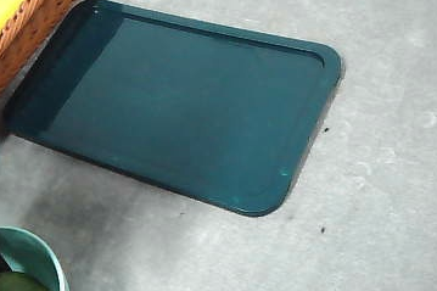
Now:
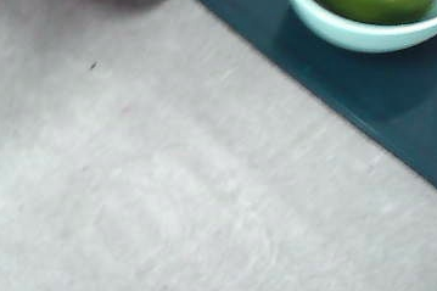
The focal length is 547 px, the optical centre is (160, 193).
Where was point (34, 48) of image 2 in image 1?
out of view
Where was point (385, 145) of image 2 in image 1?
[186, 192]
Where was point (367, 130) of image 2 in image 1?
[170, 187]
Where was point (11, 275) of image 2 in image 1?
out of view
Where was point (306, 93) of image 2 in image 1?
[121, 176]
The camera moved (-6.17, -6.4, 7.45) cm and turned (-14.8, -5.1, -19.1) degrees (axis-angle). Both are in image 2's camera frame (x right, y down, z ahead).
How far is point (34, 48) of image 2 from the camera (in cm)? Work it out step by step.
Match in image 1: out of view, so can't triangulate
Depth: about 40.3 cm
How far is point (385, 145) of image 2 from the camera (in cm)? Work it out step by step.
Match in image 1: (186, 192)
Lens distortion: small
Corrected for the turn = (186, 192) rotated by (14.8, 5.1, 19.1) degrees = (259, 67)
Parallax in x = 259 - 385 = -126 px
Pixels from centre = 259 - 160 = 99 px
Depth = (focal length * move right - pixels from centre * move ahead) / parallax = (547 * (-6.17) - 99 * 7.45) / (-126) = (-3374.99 - 737.55) / (-126) = -4112.54 / (-126) = 32.6 cm
